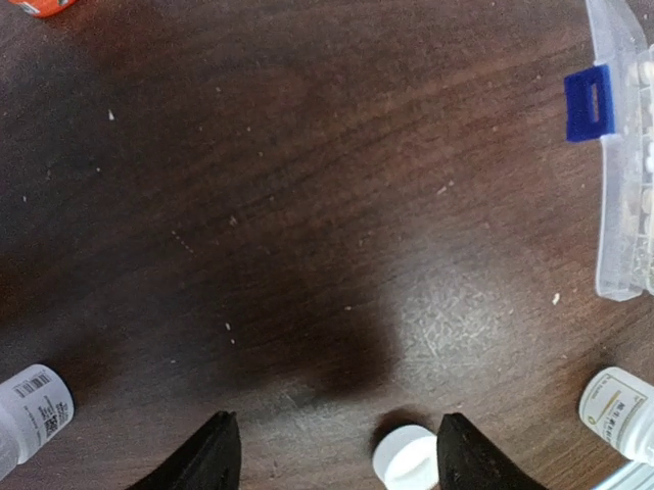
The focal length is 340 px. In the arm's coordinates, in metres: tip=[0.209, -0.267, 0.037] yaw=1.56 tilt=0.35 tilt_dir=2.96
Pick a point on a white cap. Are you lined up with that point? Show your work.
White cap: at (405, 461)
Where the gripper would land: (334, 388)
Offset right in the picture ≈ 0.026 m
Offset up in the picture ≈ -0.028 m
Picture right, in the arm's axes = (cos(yaw), sin(yaw)) = (cos(1.56), sin(1.56)) = (0.011, 1.000)
Picture up, in the arm's axes = (-sin(yaw), cos(yaw)) = (-1.000, 0.011)
Move = offset right × picture right + offset up × picture up = 0.026 × (0.011, 1.000) + (-0.028) × (-1.000, 0.011) = (0.028, 0.026) m
New position = tip + move = (0.209, -0.267) + (0.028, 0.026) = (0.237, -0.241) m
Distance to move = √(0.028² + 0.026²) = 0.038 m
Lined up (within 0.02 m)? 0.038 ≥ 0.02, so no
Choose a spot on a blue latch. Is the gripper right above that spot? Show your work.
Blue latch: at (591, 119)
Where the gripper would land: (334, 388)
Offset right in the picture ≈ 0.081 m
Offset up in the picture ≈ 0.098 m
Picture right, in the arm's axes = (cos(yaw), sin(yaw)) = (cos(1.56), sin(1.56)) = (0.011, 1.000)
Picture up, in the arm's axes = (-sin(yaw), cos(yaw)) = (-1.000, 0.011)
Move = offset right × picture right + offset up × picture up = 0.081 × (0.011, 1.000) + 0.098 × (-1.000, 0.011) = (-0.097, 0.082) m
New position = tip + move = (0.209, -0.267) + (-0.097, 0.082) = (0.112, -0.185) m
Distance to move = √((-0.097)² + 0.082²) = 0.127 m
Lined up (within 0.02 m)? 0.127 ≥ 0.02, so no
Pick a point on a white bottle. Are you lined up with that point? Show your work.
White bottle: at (616, 405)
Where the gripper would land: (334, 388)
Offset right in the picture ≈ 0.122 m
Offset up in the picture ≈ -0.014 m
Picture right, in the arm's axes = (cos(yaw), sin(yaw)) = (cos(1.56), sin(1.56)) = (0.011, 1.000)
Picture up, in the arm's axes = (-sin(yaw), cos(yaw)) = (-1.000, 0.011)
Move = offset right × picture right + offset up × picture up = 0.122 × (0.011, 1.000) + (-0.014) × (-1.000, 0.011) = (0.015, 0.122) m
New position = tip + move = (0.209, -0.267) + (0.015, 0.122) = (0.224, -0.145) m
Distance to move = √(0.015² + 0.122²) = 0.123 m
Lined up (within 0.02 m)? 0.123 ≥ 0.02, so no
